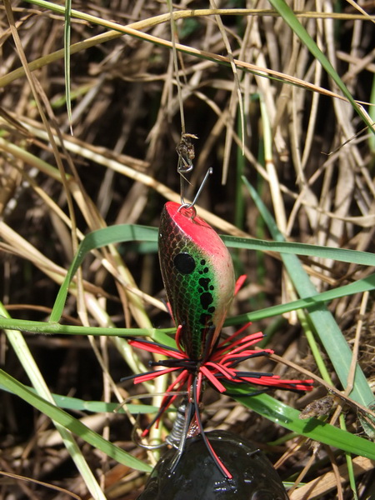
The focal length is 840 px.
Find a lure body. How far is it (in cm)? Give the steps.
Position in the image: (194, 278)
Opposite edges: (177, 203), (207, 355)
Apparent span = sqrt((207 - 177)^2 + (355 - 203)^2) = 155 px
Actual span: about 4.0 cm
Distance from the camera = focal length * actual span / apparent span = 840 * 4.0 / 155 = 21.7 cm
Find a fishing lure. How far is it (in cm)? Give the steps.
Position in the image: (200, 317)
Opposite edges: (180, 152), (227, 477)
Apparent span = sqrt((227 - 180)^2 + (477 - 152)^2) = 328 px
Actual span: about 8.6 cm
Distance from the camera = focal length * actual span / apparent span = 840 * 8.6 / 328 = 22.0 cm
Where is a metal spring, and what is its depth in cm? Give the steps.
Position in the image: (177, 426)
Opposite edges: (172, 446), (185, 400)
Apparent span = sqrt((185 - 172)^2 + (446 - 400)^2) = 48 px
Actual span: about 1.3 cm
Distance from the camera = focal length * actual span / apparent span = 840 * 1.3 / 48 = 22.8 cm
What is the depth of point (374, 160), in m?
0.282
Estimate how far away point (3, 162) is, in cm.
30.6
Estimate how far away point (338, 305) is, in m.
0.277
